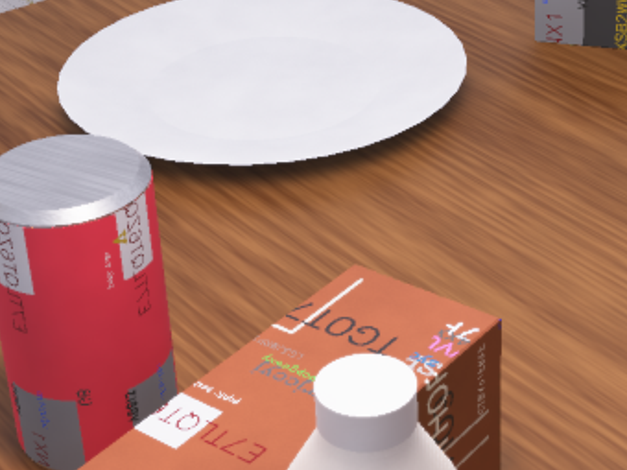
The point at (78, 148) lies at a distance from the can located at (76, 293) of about 0.060 metres.
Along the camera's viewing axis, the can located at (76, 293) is 0.588 metres out.
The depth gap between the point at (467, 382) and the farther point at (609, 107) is 0.301 metres.
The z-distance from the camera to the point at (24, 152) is 0.613 metres.
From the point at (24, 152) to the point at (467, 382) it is 0.189 metres.
